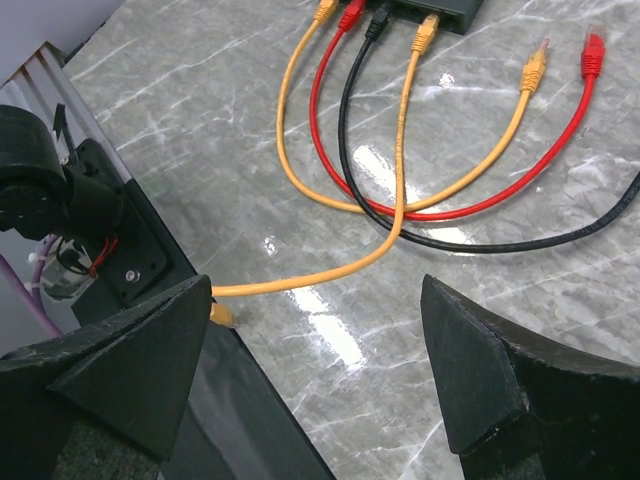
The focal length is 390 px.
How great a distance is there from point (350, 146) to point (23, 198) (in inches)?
10.16

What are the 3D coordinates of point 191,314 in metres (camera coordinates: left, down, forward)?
(0.045, 0.025, 0.129)

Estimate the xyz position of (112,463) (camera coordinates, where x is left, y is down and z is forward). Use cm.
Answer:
(4.7, 4.9, 8.5)

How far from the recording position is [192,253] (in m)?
0.372

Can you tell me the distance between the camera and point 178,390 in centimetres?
11.9

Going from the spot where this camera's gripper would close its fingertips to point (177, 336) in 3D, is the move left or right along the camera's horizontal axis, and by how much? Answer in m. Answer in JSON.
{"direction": "left", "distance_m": 0.040}

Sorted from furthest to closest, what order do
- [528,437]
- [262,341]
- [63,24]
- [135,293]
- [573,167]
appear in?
[63,24] > [135,293] > [262,341] > [573,167] > [528,437]

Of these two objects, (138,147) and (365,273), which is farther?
(138,147)

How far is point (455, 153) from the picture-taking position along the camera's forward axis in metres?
0.316

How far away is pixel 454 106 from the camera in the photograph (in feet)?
1.071

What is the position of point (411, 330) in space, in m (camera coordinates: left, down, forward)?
(-0.063, 0.069, 0.294)

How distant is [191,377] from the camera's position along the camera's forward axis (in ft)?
0.426

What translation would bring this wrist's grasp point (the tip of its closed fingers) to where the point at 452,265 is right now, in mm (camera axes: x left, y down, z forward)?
(-99, 2, 147)

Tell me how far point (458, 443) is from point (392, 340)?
0.633ft

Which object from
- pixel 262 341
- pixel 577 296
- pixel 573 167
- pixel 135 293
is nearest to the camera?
pixel 577 296

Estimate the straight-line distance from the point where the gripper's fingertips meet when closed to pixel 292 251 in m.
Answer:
0.193

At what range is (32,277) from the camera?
0.421 metres

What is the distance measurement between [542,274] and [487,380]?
0.729 feet

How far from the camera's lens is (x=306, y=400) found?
1.004 feet

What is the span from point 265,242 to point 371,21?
0.720ft

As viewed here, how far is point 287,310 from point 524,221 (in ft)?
0.645

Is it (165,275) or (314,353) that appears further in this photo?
(165,275)

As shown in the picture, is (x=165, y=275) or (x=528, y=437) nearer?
(x=528, y=437)

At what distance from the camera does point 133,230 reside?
0.387 m

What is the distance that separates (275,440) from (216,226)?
192 mm

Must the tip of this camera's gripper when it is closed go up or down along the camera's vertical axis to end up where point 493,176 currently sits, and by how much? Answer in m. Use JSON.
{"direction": "up", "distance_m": 0.066}

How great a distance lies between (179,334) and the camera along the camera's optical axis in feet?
0.392
